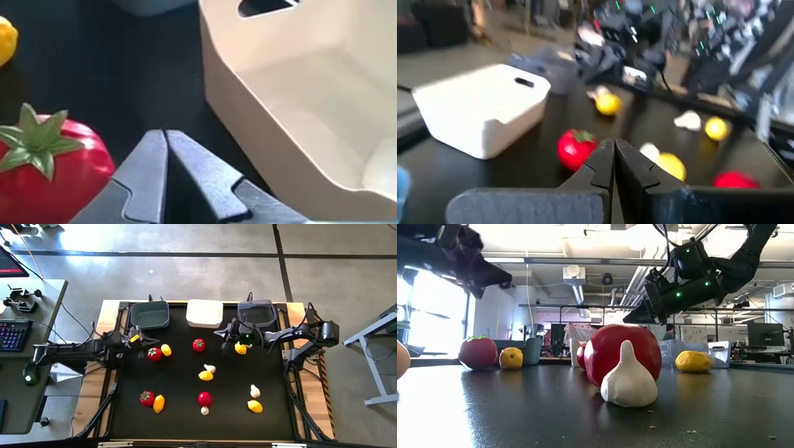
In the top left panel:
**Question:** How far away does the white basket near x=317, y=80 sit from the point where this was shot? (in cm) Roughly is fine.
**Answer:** Roughly 32 cm.

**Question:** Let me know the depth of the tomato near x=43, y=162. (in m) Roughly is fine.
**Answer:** Roughly 0.18 m.

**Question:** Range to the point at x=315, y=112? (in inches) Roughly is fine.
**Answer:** Roughly 12 in.

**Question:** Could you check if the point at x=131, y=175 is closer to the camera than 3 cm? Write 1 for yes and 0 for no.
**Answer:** 0

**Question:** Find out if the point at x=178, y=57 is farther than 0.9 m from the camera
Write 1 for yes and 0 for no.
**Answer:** 0

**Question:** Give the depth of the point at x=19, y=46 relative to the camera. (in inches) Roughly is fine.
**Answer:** Roughly 14 in.

